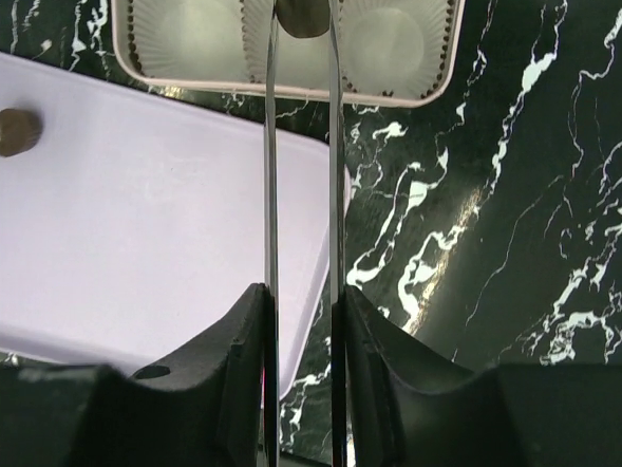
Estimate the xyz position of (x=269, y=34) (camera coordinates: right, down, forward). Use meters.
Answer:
(-0.025, -0.119, 0.247)

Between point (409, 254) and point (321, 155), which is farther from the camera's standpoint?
point (409, 254)

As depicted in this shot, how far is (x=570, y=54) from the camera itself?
27.2cm

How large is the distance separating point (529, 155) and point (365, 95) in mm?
141

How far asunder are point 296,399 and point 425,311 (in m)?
0.13

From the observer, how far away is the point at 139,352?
0.33m

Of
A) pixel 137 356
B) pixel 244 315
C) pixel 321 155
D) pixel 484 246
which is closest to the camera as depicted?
pixel 244 315

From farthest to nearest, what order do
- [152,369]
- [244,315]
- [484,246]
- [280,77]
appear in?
[484,246] → [280,77] → [244,315] → [152,369]

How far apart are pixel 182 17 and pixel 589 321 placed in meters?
0.37

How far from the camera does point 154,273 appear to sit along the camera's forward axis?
1.027 ft

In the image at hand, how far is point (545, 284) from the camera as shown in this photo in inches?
12.56

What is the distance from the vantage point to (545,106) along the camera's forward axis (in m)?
0.28

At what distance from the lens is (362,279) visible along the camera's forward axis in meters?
0.32

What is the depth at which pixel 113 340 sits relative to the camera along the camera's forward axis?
33.0 centimetres

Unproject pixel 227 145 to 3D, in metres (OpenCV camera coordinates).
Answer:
(-0.058, -0.061, 0.286)

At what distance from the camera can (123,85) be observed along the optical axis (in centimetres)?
27.6

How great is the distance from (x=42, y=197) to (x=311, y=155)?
0.20m

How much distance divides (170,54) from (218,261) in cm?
14.4

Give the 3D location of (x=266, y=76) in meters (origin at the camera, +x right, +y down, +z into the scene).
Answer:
(-0.026, -0.093, 0.246)

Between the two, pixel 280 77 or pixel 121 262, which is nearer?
pixel 280 77

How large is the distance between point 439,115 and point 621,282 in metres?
0.20

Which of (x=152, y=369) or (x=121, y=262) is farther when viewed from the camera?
(x=121, y=262)

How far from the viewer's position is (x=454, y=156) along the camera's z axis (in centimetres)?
29.1
